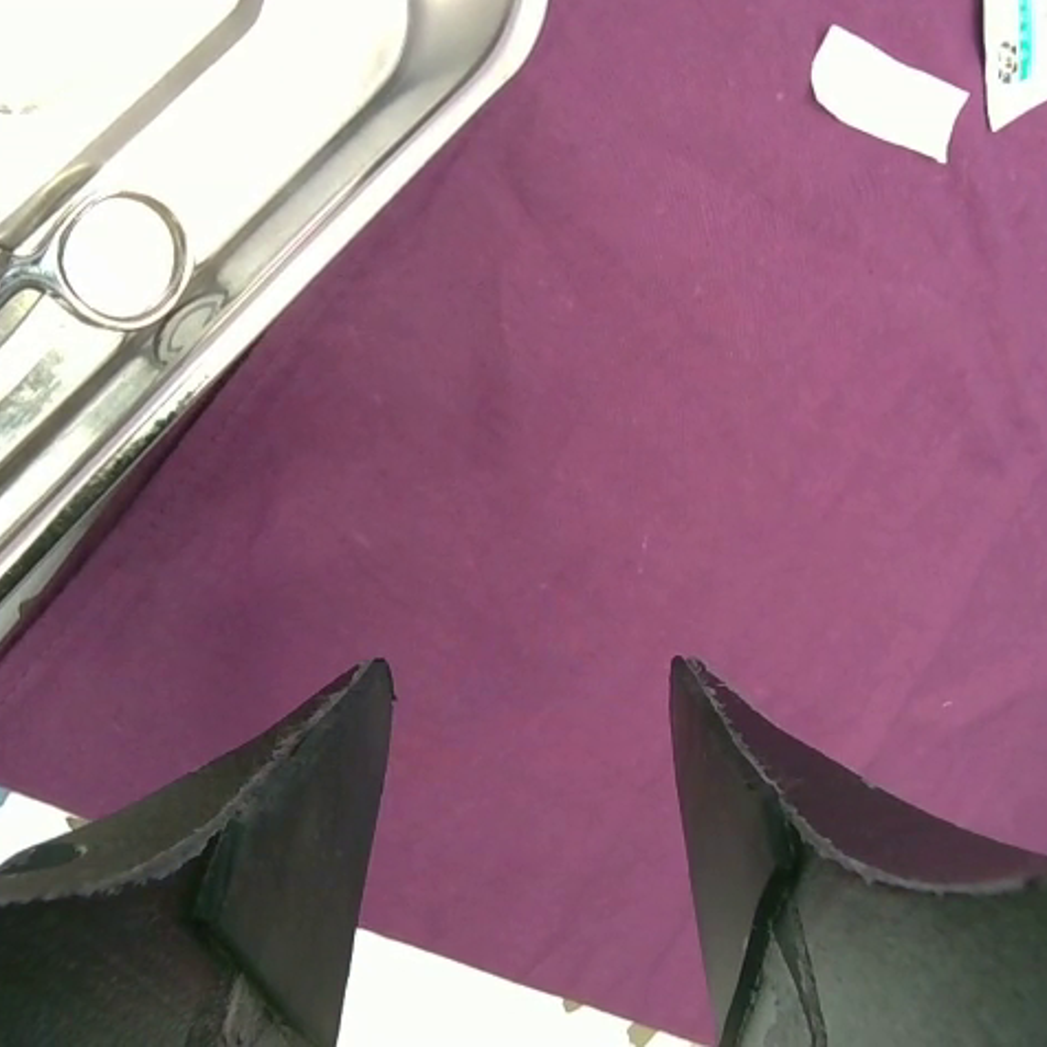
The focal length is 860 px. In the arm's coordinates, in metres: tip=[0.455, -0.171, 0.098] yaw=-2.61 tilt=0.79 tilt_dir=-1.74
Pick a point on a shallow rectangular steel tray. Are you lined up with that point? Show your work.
Shallow rectangular steel tray: pixel (273, 113)
Spot straight below the gripper: (364, 552)
Gap right in the image ≈ -0.015 m
Gap up in the image ≈ 0.099 m
Image right, in the arm's axes = (cos(yaw), sin(yaw)) = (cos(-2.61), sin(-2.61)) = (-0.862, -0.507)
Image up, in the arm's axes = (-sin(yaw), cos(yaw)) = (0.507, -0.862)
Move = gap right × image right + gap up × image up = -0.015 × (-0.862, -0.507) + 0.099 × (0.507, -0.862) = (0.063, -0.078) m
Goal = tip + move = (0.455, -0.171) + (0.063, -0.078) = (0.518, -0.249) m
Length of the move = √(0.063² + (-0.078)²) = 0.100 m
Lined up (within 0.02 m)? 0.100 ≥ 0.02, so no
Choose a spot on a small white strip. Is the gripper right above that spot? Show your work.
Small white strip: pixel (885, 100)
Spot straight below the gripper: (364, 552)
Gap right in the image ≈ 0.182 m
Gap up in the image ≈ 0.125 m
Image right, in the arm's axes = (cos(yaw), sin(yaw)) = (cos(-2.61), sin(-2.61)) = (-0.862, -0.507)
Image up, in the arm's axes = (-sin(yaw), cos(yaw)) = (0.507, -0.862)
Move = gap right × image right + gap up × image up = 0.182 × (-0.862, -0.507) + 0.125 × (0.507, -0.862) = (-0.094, -0.200) m
Goal = tip + move = (0.455, -0.171) + (-0.094, -0.200) = (0.361, -0.371) m
Length of the move = √((-0.094)² + (-0.200)²) = 0.221 m
Lined up (within 0.02 m)? 0.221 ≥ 0.02, so no
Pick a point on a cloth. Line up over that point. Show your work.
Cloth: pixel (764, 392)
Spot straight below the gripper: (364, 552)
Gap right in the image ≈ 0.137 m
Gap up in the image ≈ 0.032 m
Image right, in the arm's axes = (cos(yaw), sin(yaw)) = (cos(-2.61), sin(-2.61)) = (-0.862, -0.507)
Image up, in the arm's axes = (-sin(yaw), cos(yaw)) = (0.507, -0.862)
Move = gap right × image right + gap up × image up = 0.137 × (-0.862, -0.507) + 0.032 × (0.507, -0.862) = (-0.102, -0.097) m
Goal = tip + move = (0.455, -0.171) + (-0.102, -0.097) = (0.353, -0.268) m
Length of the move = √((-0.102)² + (-0.097)²) = 0.141 m
Lined up to begin with (within 0.02 m)? 0.141 ≥ 0.02, so no
